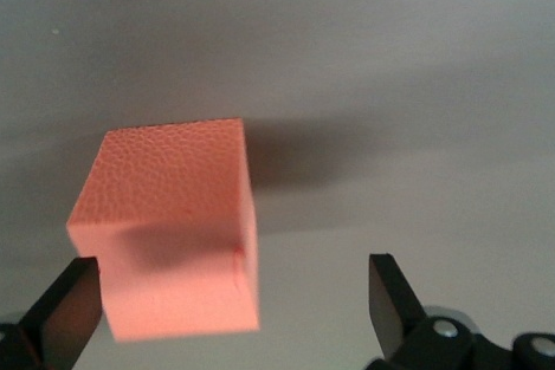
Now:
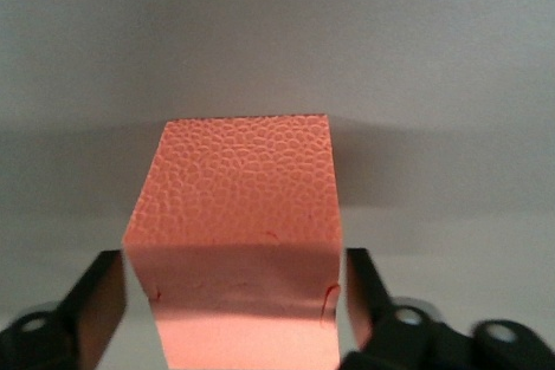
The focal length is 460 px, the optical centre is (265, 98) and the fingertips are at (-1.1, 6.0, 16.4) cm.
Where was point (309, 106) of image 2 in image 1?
[229, 112]
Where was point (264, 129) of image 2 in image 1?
[188, 132]
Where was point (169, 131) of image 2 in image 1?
[109, 139]
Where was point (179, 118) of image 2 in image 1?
[117, 128]
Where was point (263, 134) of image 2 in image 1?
[187, 136]
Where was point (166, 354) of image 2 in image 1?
[112, 325]
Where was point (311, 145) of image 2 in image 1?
[225, 142]
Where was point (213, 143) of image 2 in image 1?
[145, 146]
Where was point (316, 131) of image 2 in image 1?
[231, 131]
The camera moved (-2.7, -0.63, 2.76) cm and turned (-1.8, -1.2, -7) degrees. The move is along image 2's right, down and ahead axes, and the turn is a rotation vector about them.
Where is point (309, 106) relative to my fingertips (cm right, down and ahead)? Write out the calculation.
Match in image 1: (229, 112)
Lens distortion: small
Corrected for the turn = (229, 112) rotated by (1.8, 1.2, 7) degrees = (238, 94)
Shift in x = 238 - 309 = -71 px
Pixels from centre = 238 - 265 = -27 px
Depth = (focal length · move right - pixels from centre · move ahead) / shift = (460 · (-2.7) - (-27) · 2.76) / (-71) = (-1242 - (-74.52)) / (-71) = -1167.48 / (-71) = 16.4 cm
Right of the camera = (x - centre x) · depth / focal length = (309 - 265) · 16.4 / 460 = 1.6 cm
Down from the camera = (y - centre y) · depth / focal length = (106 - 98) · 16.4 / 460 = 0.3 cm
Offset = (right, down, depth) - fingertips = (1.6, 0.3, 16.4) - (-1.1, 6.0, 16.4) = (2.7, -5.7, 0.0) cm
Between the fingers? no
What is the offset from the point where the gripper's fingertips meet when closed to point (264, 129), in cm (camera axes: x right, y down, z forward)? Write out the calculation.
Match in image 1: (188, 132)
Lens distortion: small
Corrected for the turn = (188, 132) rotated by (1.8, 1.2, 7) degrees = (195, 108)
Shift in x = 195 - 264 = -69 px
Pixels from centre = 195 - 265 = -70 px
Depth = (focal length · move right - pixels from centre · move ahead) / shift = (460 · (-2.7) - (-70) · 2.76) / (-69) = (-1242 - (-193.2)) / (-69) = -1048.8 / (-69) = 15.2 cm
Right of the camera = (x - centre x) · depth / focal length = (264 - 265) · 15.2 / 460 = 0.0 cm
Down from the camera = (y - centre y) · depth / focal length = (129 - 98) · 15.2 / 460 = 1.0 cm
Offset = (right, down, depth) - fingertips = (0.0, 1.0, 15.2) - (-1.1, 6.0, 16.4) = (1.1, -5.0, -1.2) cm
Between the fingers? no
